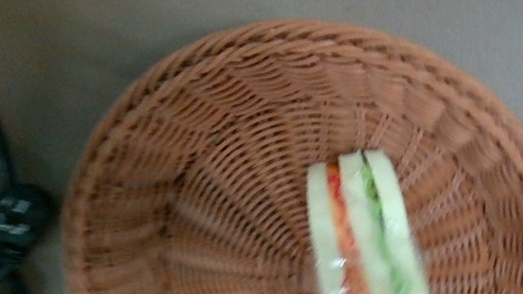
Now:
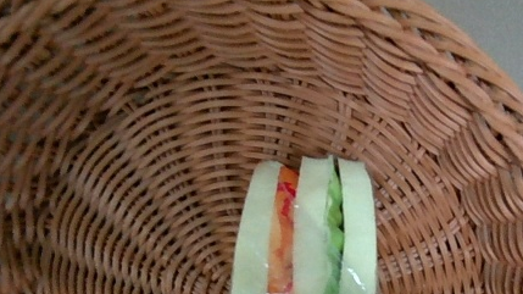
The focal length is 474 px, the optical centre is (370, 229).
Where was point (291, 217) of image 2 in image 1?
[343, 197]
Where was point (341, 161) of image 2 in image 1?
[367, 152]
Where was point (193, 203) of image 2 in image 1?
[267, 204]
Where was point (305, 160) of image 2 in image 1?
[342, 157]
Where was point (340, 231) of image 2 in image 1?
[377, 199]
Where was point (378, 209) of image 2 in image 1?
[399, 180]
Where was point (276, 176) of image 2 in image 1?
[324, 172]
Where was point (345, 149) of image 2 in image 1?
[367, 141]
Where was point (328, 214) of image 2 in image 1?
[366, 190]
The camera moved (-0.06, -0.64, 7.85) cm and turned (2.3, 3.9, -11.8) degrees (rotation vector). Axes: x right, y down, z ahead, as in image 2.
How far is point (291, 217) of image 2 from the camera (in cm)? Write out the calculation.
Same point in image 1: (343, 197)
Lens distortion: small
Corrected for the turn = (343, 197) rotated by (-2.3, -3.9, 11.8) degrees = (316, 208)
Parallax in x = 316 - 291 = 25 px
Pixels from centre = 316 - 370 = -54 px
Depth = (focal length * move right - pixels from centre * move ahead) / parallax = (474 * (-0.06) - (-54) * 7.85) / 25 = (-28.44 - (-423.9)) / 25 = 395.46 / 25 = 15.8 cm
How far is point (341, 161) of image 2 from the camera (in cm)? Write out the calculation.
Same point in image 1: (367, 152)
Lens distortion: small
Corrected for the turn = (367, 152) rotated by (-2.3, -3.9, 11.8) degrees = (349, 169)
Parallax in x = 349 - 341 = 8 px, too small to triangulate
Estimated depth: about 18.6 cm
